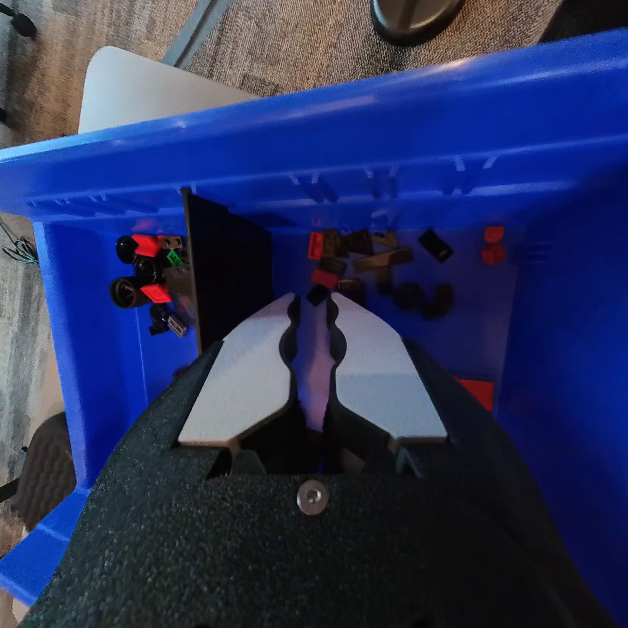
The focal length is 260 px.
From this vantage point, how far off is the surface at [200, 220]? I need it in cm. Number only.
10.2
Can you measure the surface at [525, 429] to the surface at [125, 438]? I need it in cm. Number only.
15.2
The surface at [591, 371] or the surface at [5, 342]: which one is farther away from the camera?
surface at [5, 342]
Which is nearest the camera out of the surface at [512, 169] and the surface at [490, 201]?
surface at [512, 169]
Where along the depth axis is the surface at [525, 429], counting from the camera? I need it in cm. Number only.
11.8
What's the depth of the surface at [125, 438] in this frame? I need it in cm. Number only.
6.5
